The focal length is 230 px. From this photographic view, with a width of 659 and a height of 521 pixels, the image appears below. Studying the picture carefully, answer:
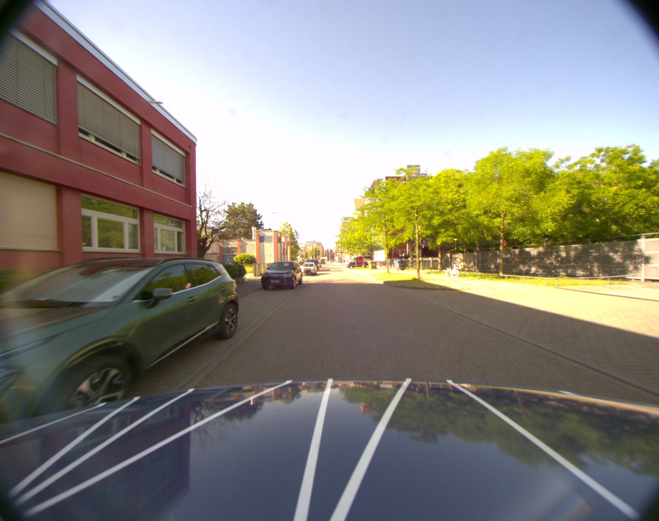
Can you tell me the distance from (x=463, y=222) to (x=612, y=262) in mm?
8093

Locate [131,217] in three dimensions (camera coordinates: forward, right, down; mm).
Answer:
(10115, -8717, -2008)

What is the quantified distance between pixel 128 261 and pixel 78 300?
8481mm

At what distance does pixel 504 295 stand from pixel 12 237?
15.7 m

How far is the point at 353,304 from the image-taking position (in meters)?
8.40

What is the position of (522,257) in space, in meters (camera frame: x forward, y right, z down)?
(19.72, 16.30, -0.44)

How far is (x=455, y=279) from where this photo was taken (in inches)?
636

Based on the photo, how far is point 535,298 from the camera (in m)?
8.58

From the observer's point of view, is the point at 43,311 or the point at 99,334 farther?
the point at 43,311

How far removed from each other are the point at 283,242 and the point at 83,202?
30.9 metres

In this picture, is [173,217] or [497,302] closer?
[497,302]

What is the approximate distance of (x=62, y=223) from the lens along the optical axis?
690 cm

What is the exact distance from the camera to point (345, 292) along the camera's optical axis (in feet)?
38.1

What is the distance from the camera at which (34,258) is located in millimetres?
6339

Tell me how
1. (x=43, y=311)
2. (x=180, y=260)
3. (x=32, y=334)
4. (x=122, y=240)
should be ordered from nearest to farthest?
(x=32, y=334) → (x=43, y=311) → (x=122, y=240) → (x=180, y=260)

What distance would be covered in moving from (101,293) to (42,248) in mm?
6704

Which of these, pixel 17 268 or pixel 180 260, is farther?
pixel 180 260

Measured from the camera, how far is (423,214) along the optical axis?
15.8 meters

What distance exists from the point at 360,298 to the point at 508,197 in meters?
10.1

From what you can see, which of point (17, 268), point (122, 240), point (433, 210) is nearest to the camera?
point (17, 268)

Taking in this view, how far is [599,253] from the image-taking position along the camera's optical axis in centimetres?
1408

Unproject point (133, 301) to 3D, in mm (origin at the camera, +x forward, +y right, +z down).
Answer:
(2674, -2279, 443)

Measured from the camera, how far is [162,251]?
1136 cm
